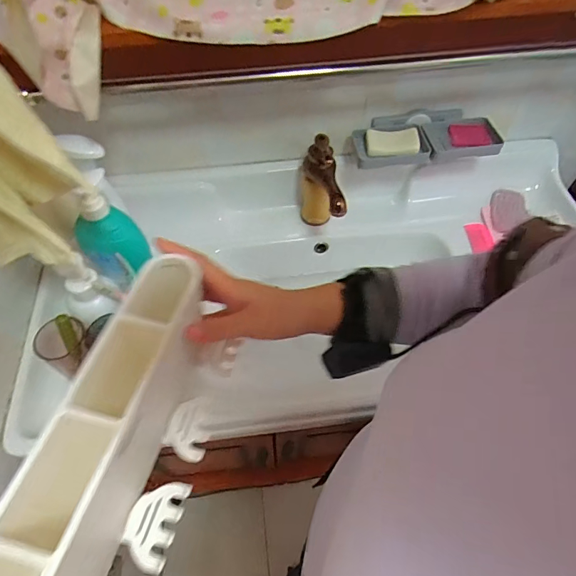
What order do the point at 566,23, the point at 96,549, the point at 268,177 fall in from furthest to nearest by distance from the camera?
1. the point at 268,177
2. the point at 566,23
3. the point at 96,549

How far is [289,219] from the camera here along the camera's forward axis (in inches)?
33.78

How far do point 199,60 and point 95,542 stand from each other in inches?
21.36

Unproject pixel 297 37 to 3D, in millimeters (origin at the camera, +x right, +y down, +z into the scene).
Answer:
(12, -305, 501)

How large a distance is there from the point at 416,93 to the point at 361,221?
246 millimetres

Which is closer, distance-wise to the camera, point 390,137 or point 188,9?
point 188,9

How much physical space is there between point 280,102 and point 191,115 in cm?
15.9

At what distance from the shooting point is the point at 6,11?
1.512 ft

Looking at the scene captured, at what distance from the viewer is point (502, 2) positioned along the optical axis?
49.9 centimetres

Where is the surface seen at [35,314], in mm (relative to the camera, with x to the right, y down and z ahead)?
(-394, 42, 641)

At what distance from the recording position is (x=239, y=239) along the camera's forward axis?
83.7 cm

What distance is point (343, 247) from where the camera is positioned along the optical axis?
0.847 metres

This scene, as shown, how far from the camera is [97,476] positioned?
27.2 centimetres

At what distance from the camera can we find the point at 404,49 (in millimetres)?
575

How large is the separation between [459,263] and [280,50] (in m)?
0.350

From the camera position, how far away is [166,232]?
812mm

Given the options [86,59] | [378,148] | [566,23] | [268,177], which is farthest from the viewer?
[268,177]

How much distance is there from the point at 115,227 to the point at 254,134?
1.050ft

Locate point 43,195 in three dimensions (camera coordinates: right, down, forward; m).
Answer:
(-0.262, -0.099, 0.441)

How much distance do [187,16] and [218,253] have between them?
424 mm

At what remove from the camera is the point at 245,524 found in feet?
3.909

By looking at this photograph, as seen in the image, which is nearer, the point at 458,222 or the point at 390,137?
the point at 390,137

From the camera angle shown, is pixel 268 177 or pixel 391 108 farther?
pixel 268 177
